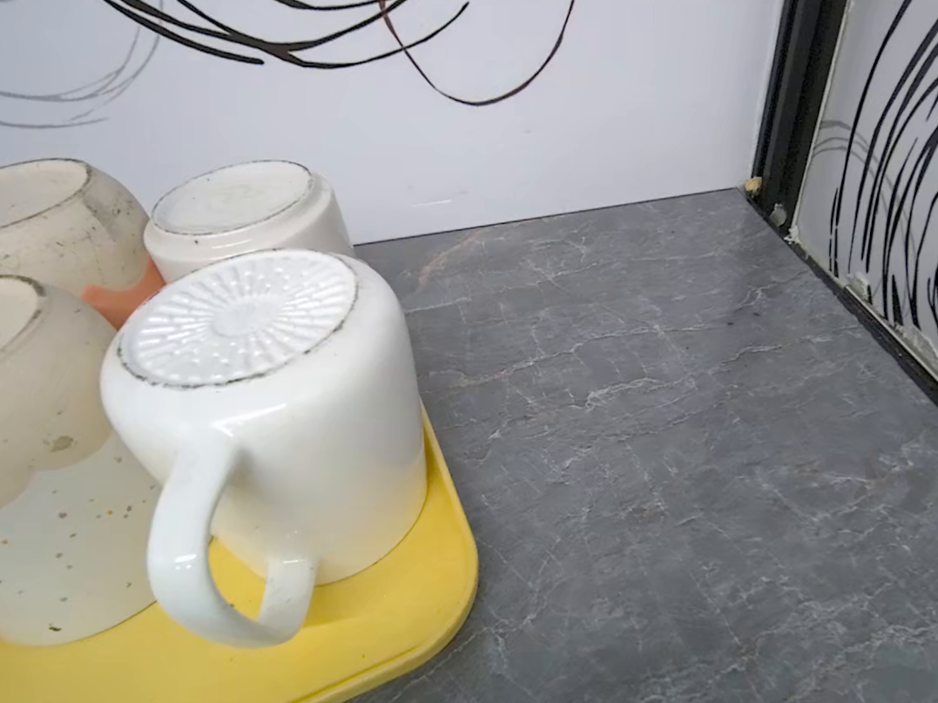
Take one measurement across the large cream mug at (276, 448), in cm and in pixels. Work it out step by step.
Physical size ≈ 11.2 cm
Endpoints: (227, 259), (313, 587)
Size in the image = √((313 − 227)² + (587 − 259)²) = 339 px
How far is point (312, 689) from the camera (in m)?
0.193
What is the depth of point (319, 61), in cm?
36.9
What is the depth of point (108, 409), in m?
0.169
